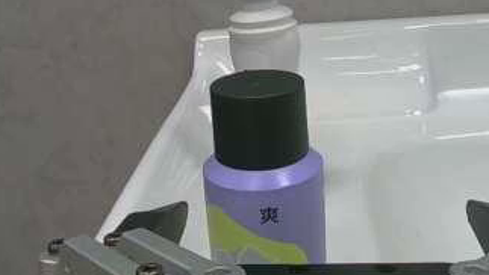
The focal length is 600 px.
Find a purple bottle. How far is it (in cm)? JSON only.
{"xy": [262, 173], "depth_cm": 19.3}
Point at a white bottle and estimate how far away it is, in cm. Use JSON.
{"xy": [262, 29], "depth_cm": 33.1}
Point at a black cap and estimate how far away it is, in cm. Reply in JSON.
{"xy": [259, 121], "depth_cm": 19.2}
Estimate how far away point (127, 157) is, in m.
0.605
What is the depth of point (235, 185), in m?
0.192
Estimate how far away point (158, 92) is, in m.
0.586
